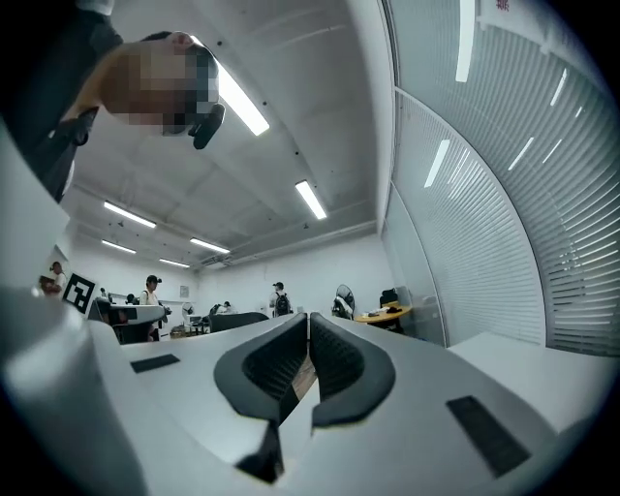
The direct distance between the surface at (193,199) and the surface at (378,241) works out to 4.81 m.
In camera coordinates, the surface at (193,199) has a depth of 2.87 m.
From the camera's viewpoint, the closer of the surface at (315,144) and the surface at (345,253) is the surface at (315,144).
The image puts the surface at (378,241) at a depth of 3.75 m.
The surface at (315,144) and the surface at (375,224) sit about 2.35 m from each other.
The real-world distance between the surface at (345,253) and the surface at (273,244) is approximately 2.32 m.
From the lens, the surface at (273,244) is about 4.73 m away.
